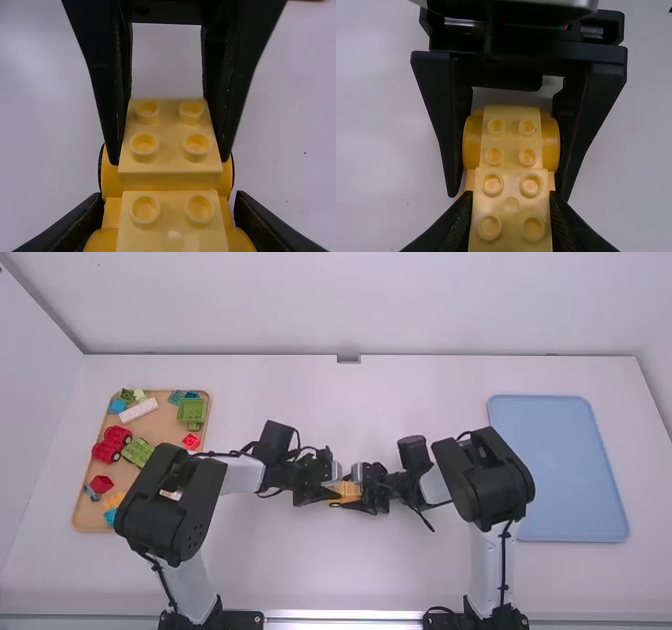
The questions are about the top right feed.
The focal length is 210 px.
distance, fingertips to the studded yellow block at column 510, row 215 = 0.5 in
